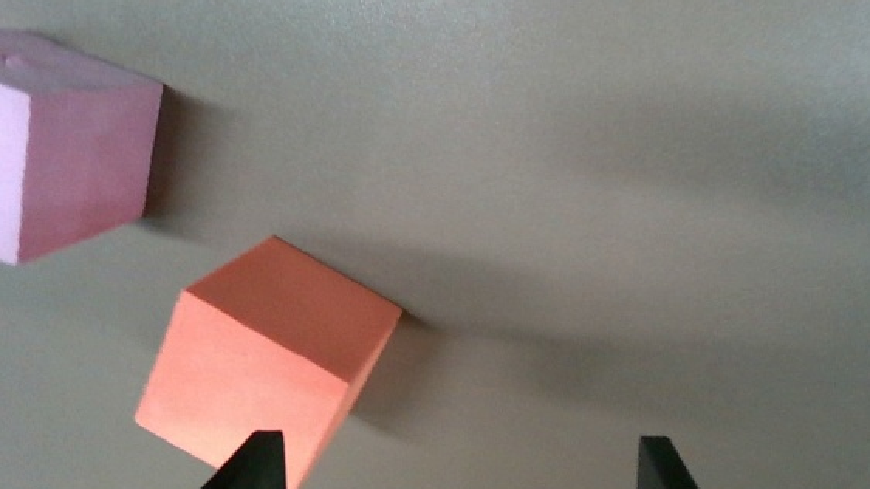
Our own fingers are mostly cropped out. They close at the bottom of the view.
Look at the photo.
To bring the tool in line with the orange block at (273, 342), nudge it left.
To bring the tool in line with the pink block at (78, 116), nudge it left.
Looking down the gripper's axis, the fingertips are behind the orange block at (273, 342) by 0.029 meters.
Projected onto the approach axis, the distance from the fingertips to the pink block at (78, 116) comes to 0.042 meters.
